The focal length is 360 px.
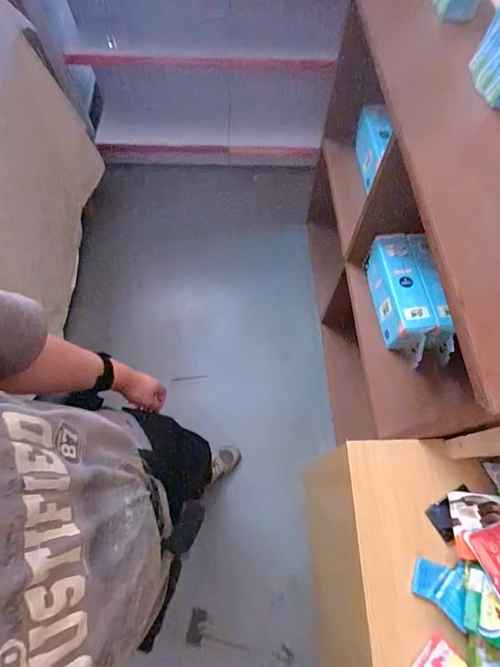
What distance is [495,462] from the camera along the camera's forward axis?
2.256ft

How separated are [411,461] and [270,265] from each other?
1154 mm

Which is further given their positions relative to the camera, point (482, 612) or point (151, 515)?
point (482, 612)

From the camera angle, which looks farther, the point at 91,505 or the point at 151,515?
the point at 151,515

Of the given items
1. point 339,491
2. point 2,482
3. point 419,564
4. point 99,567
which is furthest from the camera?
point 339,491

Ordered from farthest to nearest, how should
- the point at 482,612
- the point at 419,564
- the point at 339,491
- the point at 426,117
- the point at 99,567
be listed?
the point at 339,491 → the point at 426,117 → the point at 419,564 → the point at 482,612 → the point at 99,567

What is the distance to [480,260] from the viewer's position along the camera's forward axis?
25.14 inches

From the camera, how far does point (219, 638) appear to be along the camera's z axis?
4.022ft

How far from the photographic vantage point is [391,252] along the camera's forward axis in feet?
3.290

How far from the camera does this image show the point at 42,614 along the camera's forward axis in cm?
24.9

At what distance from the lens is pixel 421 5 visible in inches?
34.48

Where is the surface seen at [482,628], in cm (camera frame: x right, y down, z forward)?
(34.8, 43.9, 54.6)

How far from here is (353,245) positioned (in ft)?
3.699

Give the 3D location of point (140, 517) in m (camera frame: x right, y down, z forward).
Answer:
(-0.111, 0.187, 0.382)

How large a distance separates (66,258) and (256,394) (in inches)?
44.36

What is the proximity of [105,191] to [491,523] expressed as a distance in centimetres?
192.0

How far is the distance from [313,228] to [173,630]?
1532 millimetres

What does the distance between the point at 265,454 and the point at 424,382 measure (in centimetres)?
80.9

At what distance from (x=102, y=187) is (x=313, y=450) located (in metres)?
1.593

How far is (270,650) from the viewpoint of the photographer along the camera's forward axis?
1226 millimetres

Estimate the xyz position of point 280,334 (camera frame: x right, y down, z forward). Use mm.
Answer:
(155, -3, 1758)

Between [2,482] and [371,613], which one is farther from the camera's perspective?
[371,613]

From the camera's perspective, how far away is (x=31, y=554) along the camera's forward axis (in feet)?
0.829
